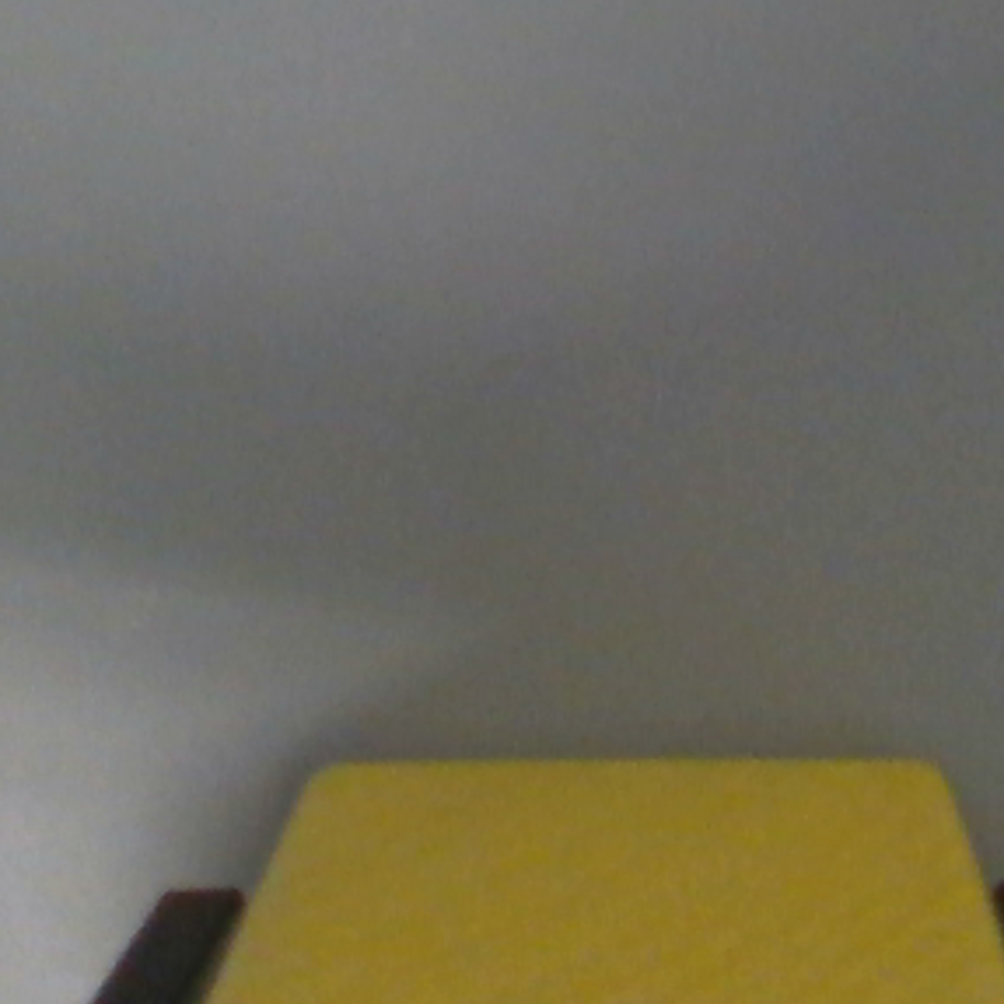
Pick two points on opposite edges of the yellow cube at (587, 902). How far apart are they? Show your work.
Physical span ≈ 4.3 cm
Opposite edges: (257, 902), (984, 902)
Span in the image = 984 - 257 = 727 px
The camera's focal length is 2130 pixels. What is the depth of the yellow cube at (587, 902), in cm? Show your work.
Depth = focal length · physical span / span in the image = 2130 · 4.3 / 727 = 12.6 cm
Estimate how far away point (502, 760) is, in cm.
14.6
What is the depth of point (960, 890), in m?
0.128
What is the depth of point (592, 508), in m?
0.145
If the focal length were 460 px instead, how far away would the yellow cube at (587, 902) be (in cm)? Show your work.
Depth = focal length · physical span / span in the image = 460 · 4.3 / 727 = 2.7 cm
